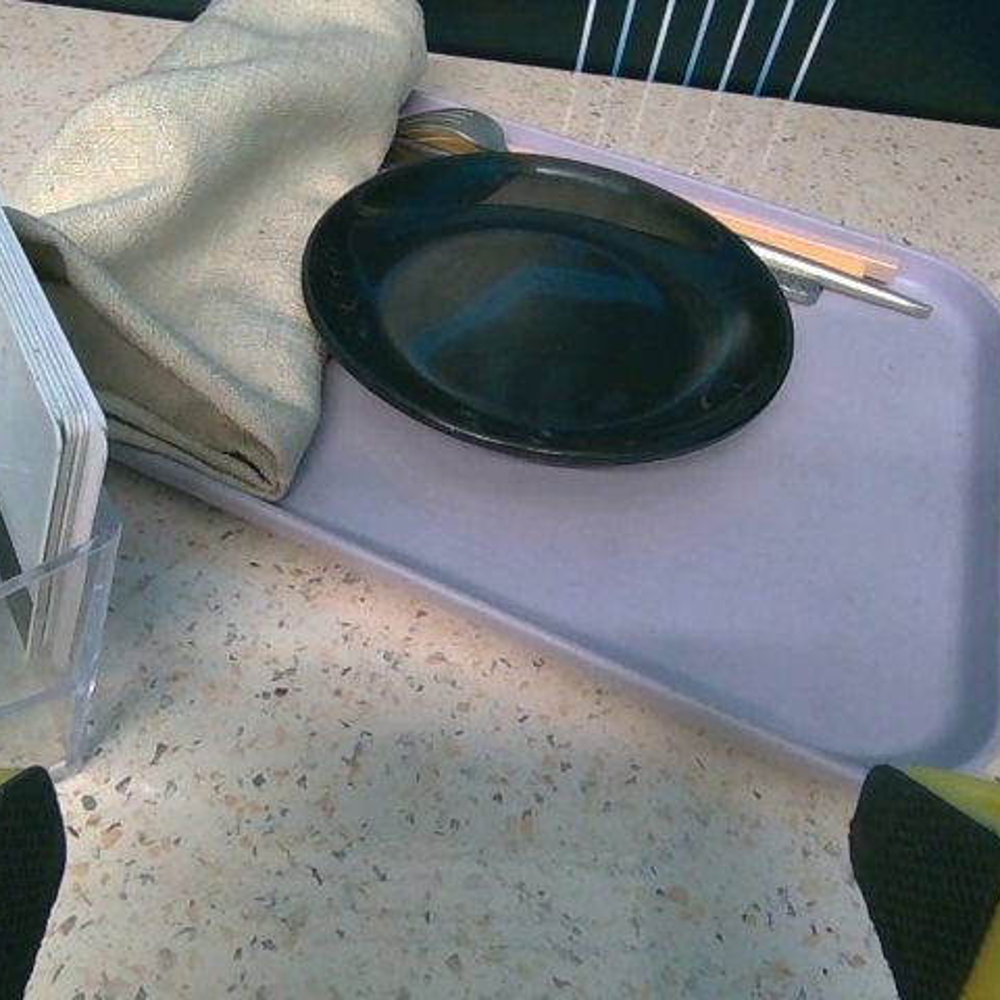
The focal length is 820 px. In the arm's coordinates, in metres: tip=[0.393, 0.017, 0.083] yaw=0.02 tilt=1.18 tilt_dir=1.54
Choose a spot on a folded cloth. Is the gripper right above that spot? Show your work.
Folded cloth: pixel (213, 209)
Where the gripper would land: (409, 963)
Error right in the image ≈ -0.066 m
Error up in the image ≈ 0.195 m
Image right, in the arm's axes = (cos(yaw), sin(yaw)) = (cos(0.02), sin(0.02)) = (1.000, 0.020)
Image up, in the arm's axes = (-sin(yaw), cos(yaw)) = (-0.020, 1.000)
Move = error right × image right + error up × image up = -0.066 × (1.000, 0.020) + 0.195 × (-0.020, 1.000) = (-0.070, 0.194) m
Goal = tip + move = (0.393, 0.017) + (-0.070, 0.194) = (0.323, 0.211) m
Distance to move = √((-0.070)² + 0.194²) = 0.206 m
Lined up (within 0.02 m)? 0.206 ≥ 0.02, so no
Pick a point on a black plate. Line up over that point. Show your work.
Black plate: pixel (546, 315)
Where the gripper would land: (409, 963)
Error right in the image ≈ 0.039 m
Error up in the image ≈ 0.180 m
Image right, in the arm's axes = (cos(yaw), sin(yaw)) = (cos(0.02), sin(0.02)) = (1.000, 0.020)
Image up, in the arm's axes = (-sin(yaw), cos(yaw)) = (-0.020, 1.000)
Move = error right × image right + error up × image up = 0.039 × (1.000, 0.020) + 0.180 × (-0.020, 1.000) = (0.035, 0.181) m
Goal = tip + move = (0.393, 0.017) + (0.035, 0.181) = (0.428, 0.198) m
Distance to move = √(0.035² + 0.181²) = 0.184 m
Lined up to begin with (within 0.02 m)? 0.184 ≥ 0.02, so no
